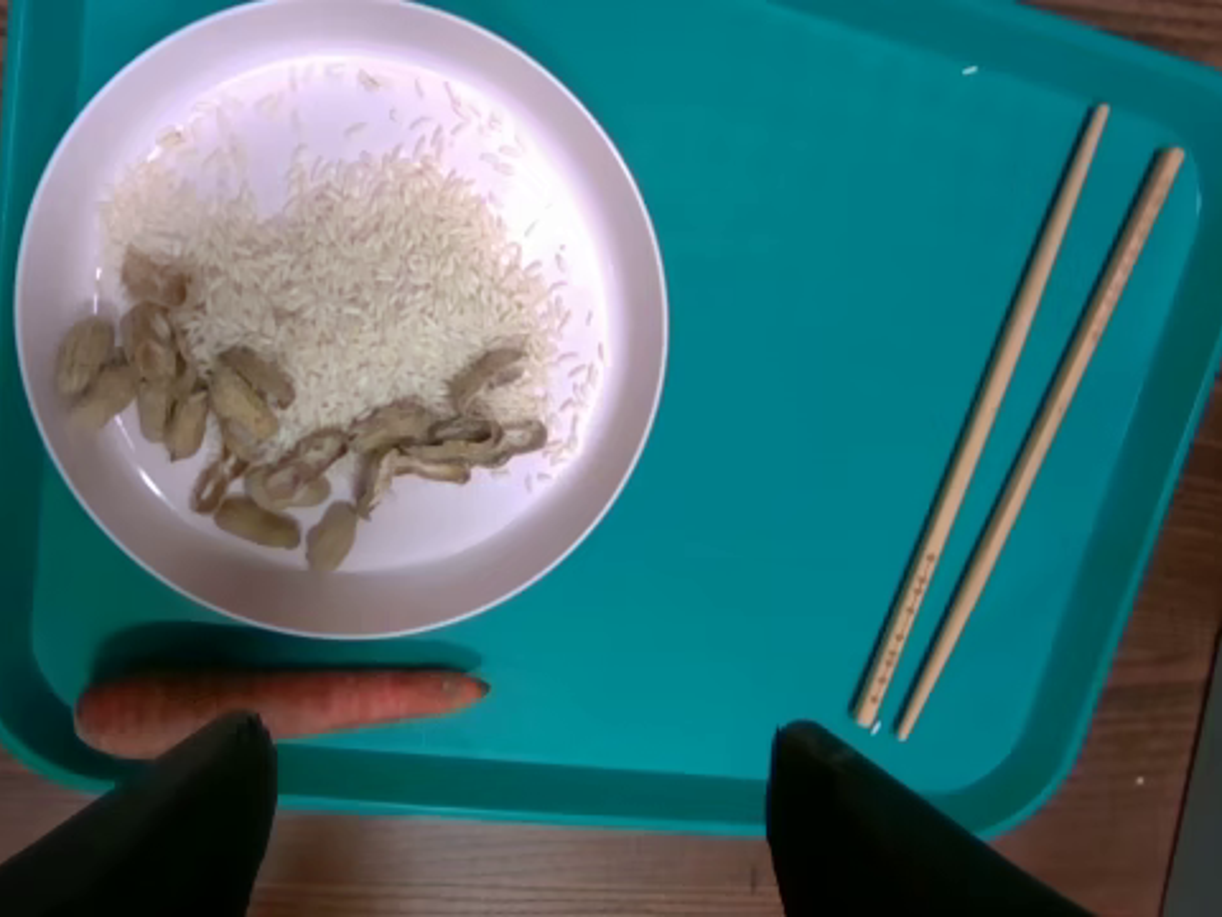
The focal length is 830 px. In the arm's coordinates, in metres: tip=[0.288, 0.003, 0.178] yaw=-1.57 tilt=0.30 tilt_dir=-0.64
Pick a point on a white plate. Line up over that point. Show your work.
White plate: pixel (276, 75)
Where the gripper would land: (422, 453)
Offset right in the picture ≈ -0.039 m
Offset up in the picture ≈ 0.109 m
Picture right, in the arm's axes = (cos(yaw), sin(yaw)) = (cos(-1.57), sin(-1.57)) = (0.001, -1.000)
Picture up, in the arm's axes = (-sin(yaw), cos(yaw)) = (1.000, 0.001)
Move = offset right × picture right + offset up × picture up = -0.039 × (0.001, -1.000) + 0.109 × (1.000, 0.001) = (0.109, 0.039) m
Target = tip + move = (0.288, 0.003) + (0.109, 0.039) = (0.397, 0.042) m
Length of the move = √(0.109² + 0.039²) = 0.116 m
Lined up already (within 0.02 m)? 0.116 ≥ 0.02, so no
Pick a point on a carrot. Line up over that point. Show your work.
Carrot: pixel (141, 711)
Where the gripper would land: (422, 453)
Offset right in the picture ≈ -0.088 m
Offset up in the picture ≈ -0.078 m
Picture right, in the arm's axes = (cos(yaw), sin(yaw)) = (cos(-1.57), sin(-1.57)) = (0.001, -1.000)
Picture up, in the arm's axes = (-sin(yaw), cos(yaw)) = (1.000, 0.001)
Move = offset right × picture right + offset up × picture up = -0.088 × (0.001, -1.000) + (-0.078) × (1.000, 0.001) = (-0.078, 0.088) m
Target = tip + move = (0.288, 0.003) + (-0.078, 0.088) = (0.210, 0.091) m
Length of the move = √((-0.078)² + 0.088²) = 0.118 m
Lined up already (within 0.02 m)? 0.118 ≥ 0.02, so no
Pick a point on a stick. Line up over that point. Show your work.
Stick: pixel (1039, 268)
Where the gripper would land: (422, 453)
Offset right in the picture ≈ 0.222 m
Offset up in the picture ≈ 0.059 m
Picture right, in the arm's axes = (cos(yaw), sin(yaw)) = (cos(-1.57), sin(-1.57)) = (0.001, -1.000)
Picture up, in the arm's axes = (-sin(yaw), cos(yaw)) = (1.000, 0.001)
Move = offset right × picture right + offset up × picture up = 0.222 × (0.001, -1.000) + 0.059 × (1.000, 0.001) = (0.059, -0.222) m
Target = tip + move = (0.288, 0.003) + (0.059, -0.222) = (0.347, -0.219) m
Length of the move = √(0.059² + (-0.222)²) = 0.230 m
Lined up already (within 0.02 m)? 0.230 ≥ 0.02, so no
